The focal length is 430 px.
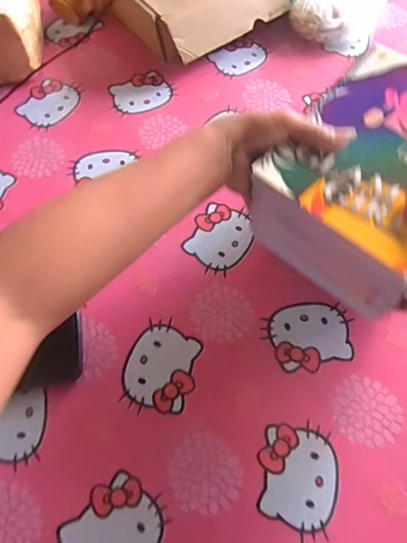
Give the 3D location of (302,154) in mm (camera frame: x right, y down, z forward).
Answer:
(84, -99, 357)

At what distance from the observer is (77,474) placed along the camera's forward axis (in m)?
0.408

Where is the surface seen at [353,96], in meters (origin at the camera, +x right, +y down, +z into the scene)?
(0.137, -0.160, 0.378)

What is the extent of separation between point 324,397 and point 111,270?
0.788ft

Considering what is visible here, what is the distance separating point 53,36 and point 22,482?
613 mm

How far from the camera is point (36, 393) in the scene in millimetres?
442

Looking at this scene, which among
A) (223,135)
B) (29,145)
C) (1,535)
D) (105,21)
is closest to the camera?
(223,135)

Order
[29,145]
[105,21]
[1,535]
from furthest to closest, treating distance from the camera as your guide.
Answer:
[105,21], [29,145], [1,535]

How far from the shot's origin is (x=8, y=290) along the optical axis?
0.279 meters

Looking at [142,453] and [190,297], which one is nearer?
[142,453]

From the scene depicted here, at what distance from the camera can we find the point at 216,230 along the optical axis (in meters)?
0.506

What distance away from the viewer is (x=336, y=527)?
14.56 inches

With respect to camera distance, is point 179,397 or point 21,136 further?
point 21,136

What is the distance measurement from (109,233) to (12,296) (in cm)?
7.2

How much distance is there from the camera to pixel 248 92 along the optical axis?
60.1cm

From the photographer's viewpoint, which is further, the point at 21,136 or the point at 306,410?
the point at 21,136

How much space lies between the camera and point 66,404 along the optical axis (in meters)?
0.436

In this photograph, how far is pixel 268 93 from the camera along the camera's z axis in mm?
598

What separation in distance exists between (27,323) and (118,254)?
74 mm

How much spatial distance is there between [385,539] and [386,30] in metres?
0.663

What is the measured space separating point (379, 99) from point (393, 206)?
110mm

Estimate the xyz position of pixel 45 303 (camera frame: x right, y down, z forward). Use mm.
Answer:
(-100, 20, 291)

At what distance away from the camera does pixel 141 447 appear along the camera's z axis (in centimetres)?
41.3
